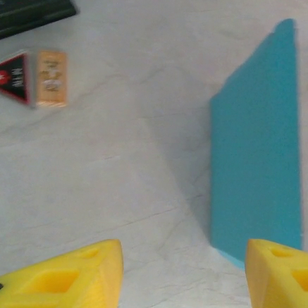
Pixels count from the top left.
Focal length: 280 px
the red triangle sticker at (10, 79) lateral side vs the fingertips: left
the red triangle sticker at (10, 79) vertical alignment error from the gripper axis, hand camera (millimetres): 12 up
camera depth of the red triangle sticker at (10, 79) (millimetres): 290
